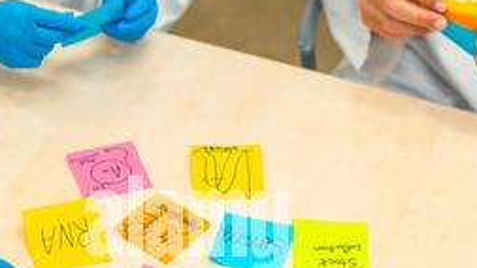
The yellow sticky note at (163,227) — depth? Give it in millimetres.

That's 1494 millimetres.

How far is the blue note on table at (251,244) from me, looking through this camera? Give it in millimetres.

1480 millimetres.

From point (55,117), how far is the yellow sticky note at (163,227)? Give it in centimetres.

Approximately 20.4 centimetres.

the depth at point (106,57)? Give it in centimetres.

Roughly 169.2 centimetres from the viewpoint.

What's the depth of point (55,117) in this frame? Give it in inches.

That's 63.1 inches.

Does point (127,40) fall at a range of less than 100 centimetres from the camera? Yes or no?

No

